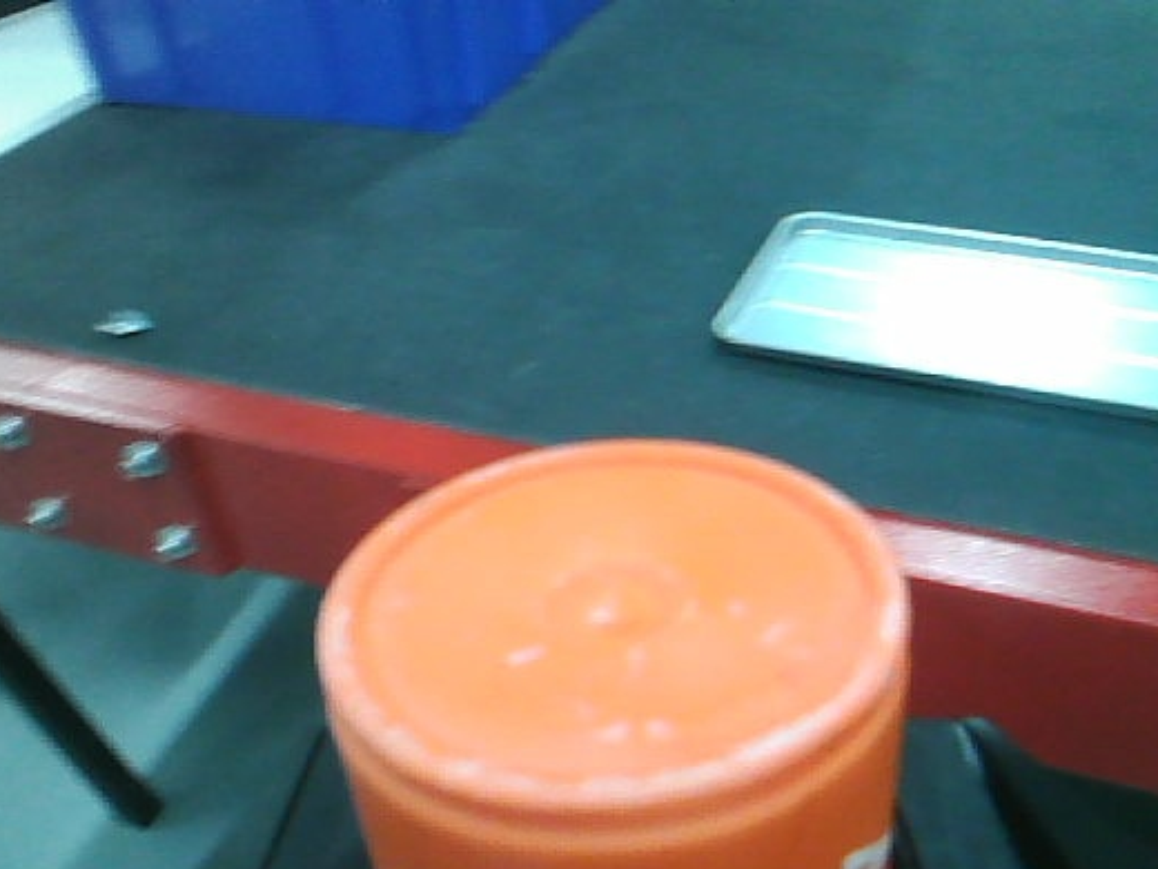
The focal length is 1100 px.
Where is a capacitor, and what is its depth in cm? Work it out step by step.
Position in the image: (617, 671)
Edge pixels: (341, 754), (900, 754)
Apparent size = 900 - 341 = 559 px
True size ≈ 3.9 cm
Depth = focal length × true size / apparent size = 1100 × 3.9 / 559 = 7.7 cm
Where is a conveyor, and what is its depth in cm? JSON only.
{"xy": [475, 248], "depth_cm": 63.9}
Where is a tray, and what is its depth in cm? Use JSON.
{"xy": [985, 313], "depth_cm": 54.2}
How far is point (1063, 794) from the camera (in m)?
0.09
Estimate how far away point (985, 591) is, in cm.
40.5
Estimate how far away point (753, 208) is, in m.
0.65
